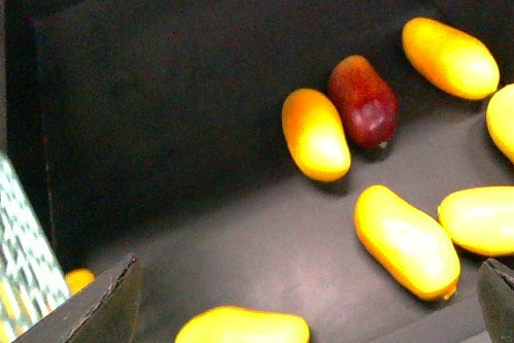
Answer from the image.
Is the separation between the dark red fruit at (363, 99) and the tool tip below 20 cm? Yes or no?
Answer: No.
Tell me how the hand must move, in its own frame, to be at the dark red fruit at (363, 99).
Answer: Right: 8.3 cm, down: 7.3 cm, forward: 34.0 cm.
